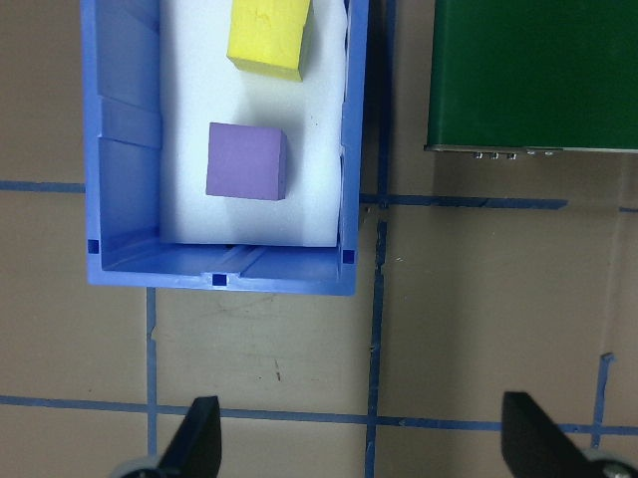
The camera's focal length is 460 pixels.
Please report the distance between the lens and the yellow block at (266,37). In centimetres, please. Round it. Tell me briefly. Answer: 37 cm from the camera.
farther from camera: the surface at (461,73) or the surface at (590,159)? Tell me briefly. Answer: My answer is the surface at (590,159).
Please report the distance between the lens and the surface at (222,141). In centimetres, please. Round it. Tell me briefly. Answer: Close to 38 cm.
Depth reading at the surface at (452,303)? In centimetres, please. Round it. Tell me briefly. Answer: Looks like 47 cm.
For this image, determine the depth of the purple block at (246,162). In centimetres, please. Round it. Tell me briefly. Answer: 38 cm.
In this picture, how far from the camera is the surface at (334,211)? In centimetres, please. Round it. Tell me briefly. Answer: The depth is 44 cm.
